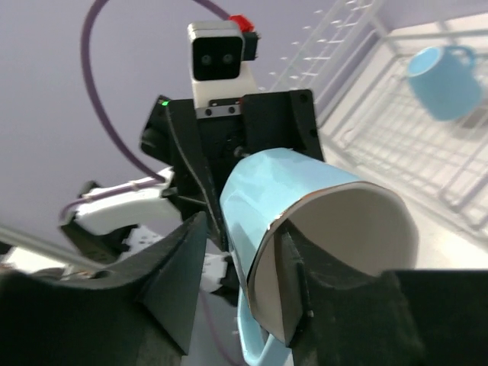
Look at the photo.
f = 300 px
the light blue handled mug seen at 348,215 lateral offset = Right by 5 centimetres
